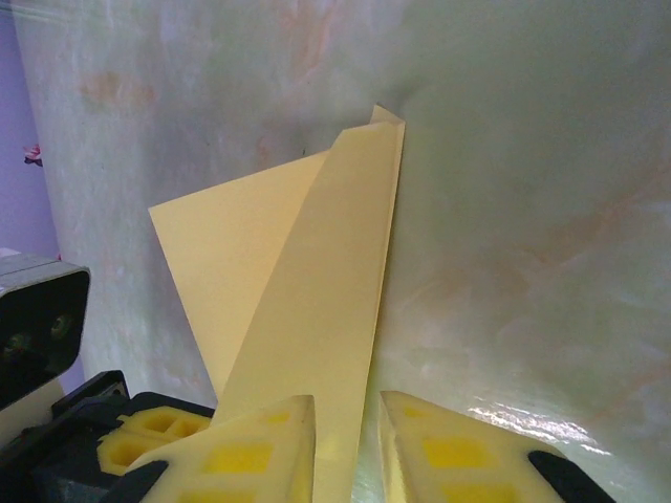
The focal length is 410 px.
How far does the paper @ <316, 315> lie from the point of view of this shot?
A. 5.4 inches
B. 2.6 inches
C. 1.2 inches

A

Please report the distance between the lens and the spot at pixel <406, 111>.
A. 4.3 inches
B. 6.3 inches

A

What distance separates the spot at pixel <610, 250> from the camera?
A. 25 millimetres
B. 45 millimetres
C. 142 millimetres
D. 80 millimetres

D

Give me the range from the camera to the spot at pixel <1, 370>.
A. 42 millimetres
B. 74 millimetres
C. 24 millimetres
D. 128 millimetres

D

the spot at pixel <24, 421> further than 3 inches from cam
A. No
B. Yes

B

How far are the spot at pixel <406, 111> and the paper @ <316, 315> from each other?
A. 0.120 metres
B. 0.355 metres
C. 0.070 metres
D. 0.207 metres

C

